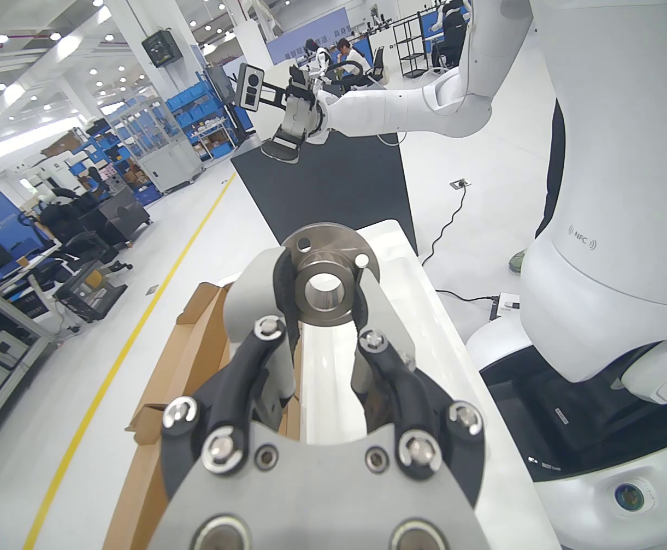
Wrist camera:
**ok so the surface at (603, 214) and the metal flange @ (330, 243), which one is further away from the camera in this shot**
the surface at (603, 214)

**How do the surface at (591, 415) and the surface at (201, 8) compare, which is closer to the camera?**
the surface at (591, 415)

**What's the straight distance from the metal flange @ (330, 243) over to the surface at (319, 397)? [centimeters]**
38.0 cm

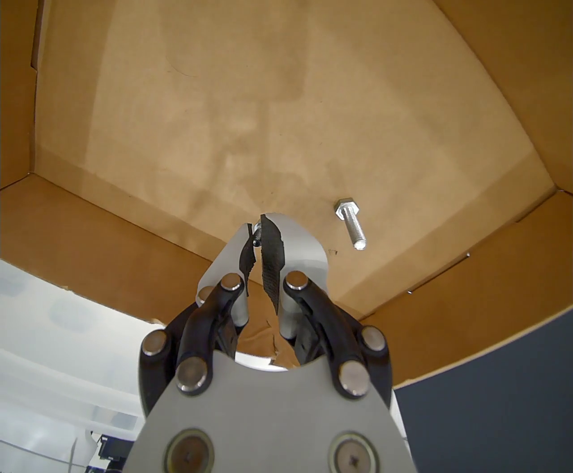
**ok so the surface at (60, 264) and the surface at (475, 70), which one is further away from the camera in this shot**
the surface at (60, 264)

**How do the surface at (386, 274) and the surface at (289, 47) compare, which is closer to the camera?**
the surface at (289, 47)

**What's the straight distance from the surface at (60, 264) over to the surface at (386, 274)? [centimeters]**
22.3 cm

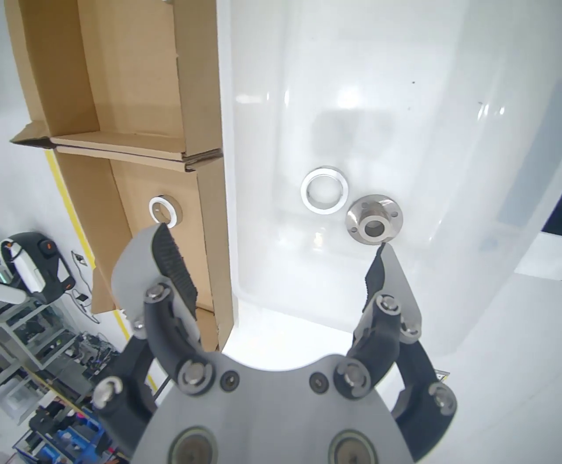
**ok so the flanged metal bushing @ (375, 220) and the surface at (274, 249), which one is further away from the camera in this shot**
the surface at (274, 249)

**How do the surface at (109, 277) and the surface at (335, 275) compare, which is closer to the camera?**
the surface at (335, 275)

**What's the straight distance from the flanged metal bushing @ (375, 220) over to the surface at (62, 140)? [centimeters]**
36.5 cm

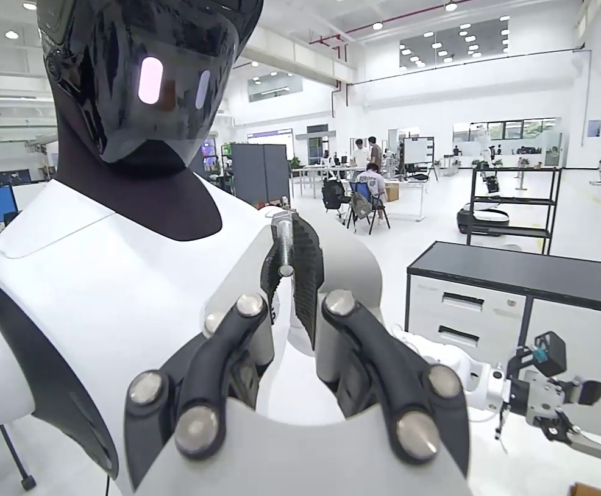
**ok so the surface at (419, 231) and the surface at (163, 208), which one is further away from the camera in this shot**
the surface at (419, 231)

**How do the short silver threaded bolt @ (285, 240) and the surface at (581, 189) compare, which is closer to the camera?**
the short silver threaded bolt @ (285, 240)

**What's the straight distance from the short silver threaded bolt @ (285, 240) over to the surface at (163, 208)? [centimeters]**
21.7 cm

